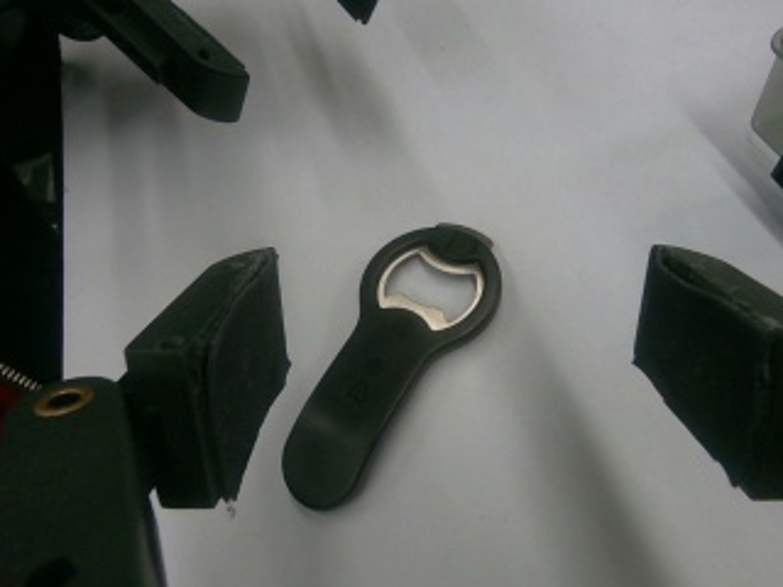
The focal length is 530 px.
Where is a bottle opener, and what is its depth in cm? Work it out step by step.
Position in the image: (395, 355)
Edge pixels: (283, 477), (475, 232)
Apparent size = sqrt((475 - 283)**2 + (477 - 232)**2) = 311 px
Real size ~ 9.7 cm
Distance from the camera = focal length * real size / apparent size = 530 * 9.7 / 311 = 16.5 cm
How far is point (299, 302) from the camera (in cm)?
18.9
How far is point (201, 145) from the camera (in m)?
0.242
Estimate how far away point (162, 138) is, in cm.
25.1
